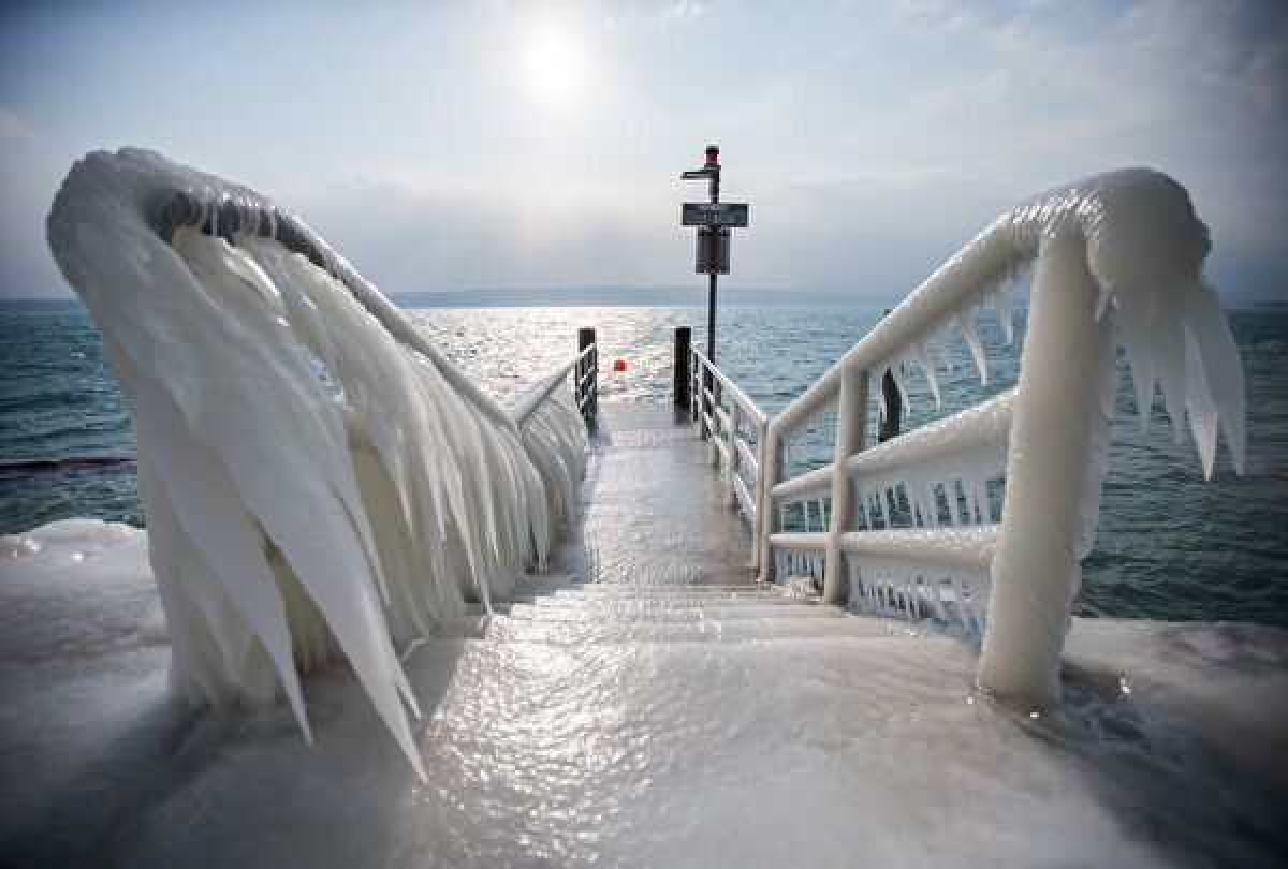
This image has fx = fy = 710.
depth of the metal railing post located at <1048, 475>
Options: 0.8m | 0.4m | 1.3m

1.3m

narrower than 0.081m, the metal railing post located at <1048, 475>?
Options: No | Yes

No

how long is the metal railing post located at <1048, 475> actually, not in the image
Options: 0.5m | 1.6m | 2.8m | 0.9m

0.9m

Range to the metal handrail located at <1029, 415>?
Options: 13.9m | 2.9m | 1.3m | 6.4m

1.3m

